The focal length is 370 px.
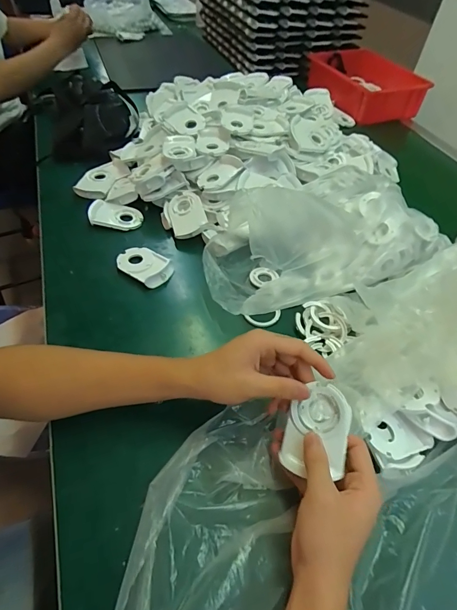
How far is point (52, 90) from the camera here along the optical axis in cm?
90.9

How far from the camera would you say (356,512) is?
0.287m

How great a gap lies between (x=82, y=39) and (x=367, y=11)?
85.1 cm

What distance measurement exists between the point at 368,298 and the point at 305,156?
0.344m

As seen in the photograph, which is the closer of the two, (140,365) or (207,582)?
(207,582)

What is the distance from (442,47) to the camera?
1.316 m

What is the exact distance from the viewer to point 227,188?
0.603 m

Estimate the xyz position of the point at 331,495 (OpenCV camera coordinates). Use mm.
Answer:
(82, 152, 292)

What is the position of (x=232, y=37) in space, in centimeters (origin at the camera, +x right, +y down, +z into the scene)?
(1.1, -84.0, 115.1)

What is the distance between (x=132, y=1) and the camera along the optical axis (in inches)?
52.06

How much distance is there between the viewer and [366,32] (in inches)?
44.21

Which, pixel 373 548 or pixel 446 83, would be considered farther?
pixel 446 83

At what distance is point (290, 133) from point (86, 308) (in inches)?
18.99

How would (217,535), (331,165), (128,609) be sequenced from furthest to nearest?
(331,165), (217,535), (128,609)

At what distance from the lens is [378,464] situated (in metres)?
0.359

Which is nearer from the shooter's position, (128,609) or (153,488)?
(128,609)

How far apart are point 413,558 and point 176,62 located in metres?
1.433

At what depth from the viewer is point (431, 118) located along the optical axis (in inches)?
55.76

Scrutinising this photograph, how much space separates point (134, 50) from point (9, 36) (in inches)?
14.78

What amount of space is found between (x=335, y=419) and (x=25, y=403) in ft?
0.972

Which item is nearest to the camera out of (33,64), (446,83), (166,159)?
(166,159)

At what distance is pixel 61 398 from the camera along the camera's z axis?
0.362m

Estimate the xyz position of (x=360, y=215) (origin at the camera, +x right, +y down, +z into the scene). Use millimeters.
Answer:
(199, -135, 550)
